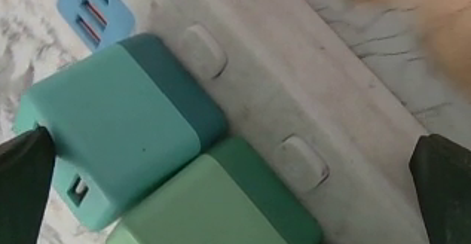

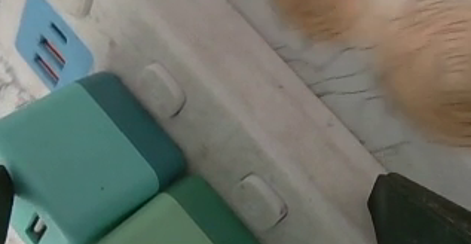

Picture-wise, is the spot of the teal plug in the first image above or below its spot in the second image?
Above.
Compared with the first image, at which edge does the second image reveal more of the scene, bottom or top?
Top.
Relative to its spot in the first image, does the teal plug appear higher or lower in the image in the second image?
Lower.
